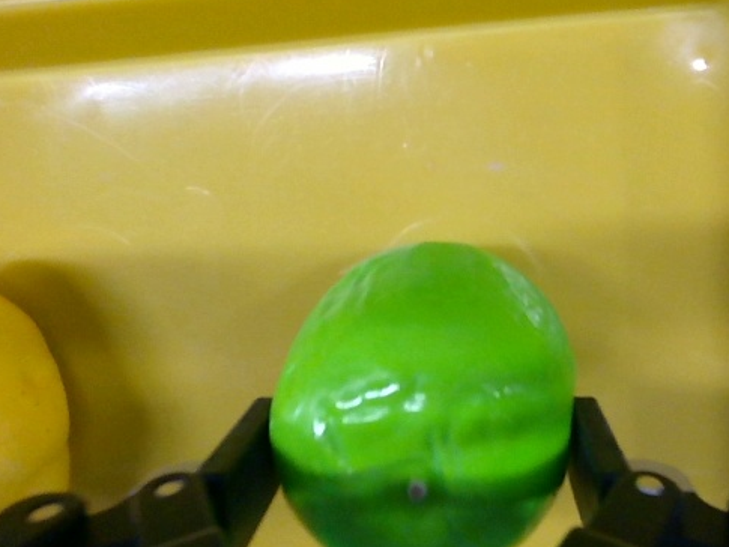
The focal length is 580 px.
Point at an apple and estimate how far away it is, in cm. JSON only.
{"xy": [421, 371], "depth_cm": 12.2}
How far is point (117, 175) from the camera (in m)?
0.188
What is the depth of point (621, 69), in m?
0.172
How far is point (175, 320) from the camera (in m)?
0.195
